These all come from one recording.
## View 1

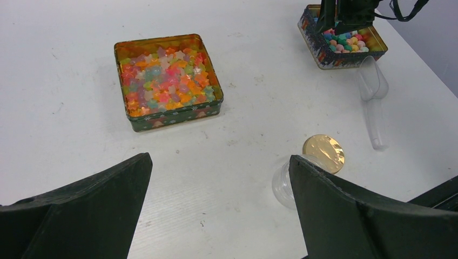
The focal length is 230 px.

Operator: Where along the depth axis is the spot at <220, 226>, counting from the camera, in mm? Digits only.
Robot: 375
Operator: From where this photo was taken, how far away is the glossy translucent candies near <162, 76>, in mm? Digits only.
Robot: 466
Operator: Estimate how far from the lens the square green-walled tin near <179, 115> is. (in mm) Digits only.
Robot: 416
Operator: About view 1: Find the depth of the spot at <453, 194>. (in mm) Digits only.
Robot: 480
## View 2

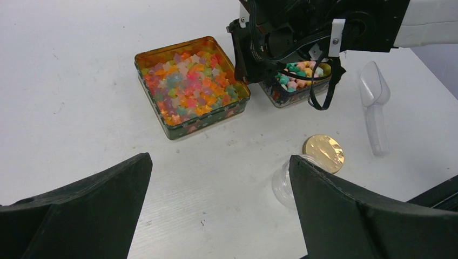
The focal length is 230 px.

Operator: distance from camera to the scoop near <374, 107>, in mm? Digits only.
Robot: 549
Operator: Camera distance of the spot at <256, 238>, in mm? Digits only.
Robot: 378
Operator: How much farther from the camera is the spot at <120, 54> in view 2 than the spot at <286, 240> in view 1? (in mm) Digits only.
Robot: 111
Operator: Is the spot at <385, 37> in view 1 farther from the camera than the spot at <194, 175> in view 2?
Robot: Yep.
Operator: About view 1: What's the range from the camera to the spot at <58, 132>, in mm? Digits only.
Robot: 397
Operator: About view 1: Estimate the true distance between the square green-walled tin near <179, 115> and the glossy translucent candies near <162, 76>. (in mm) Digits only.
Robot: 106
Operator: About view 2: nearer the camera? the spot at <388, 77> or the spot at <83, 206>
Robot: spot at <83, 206>
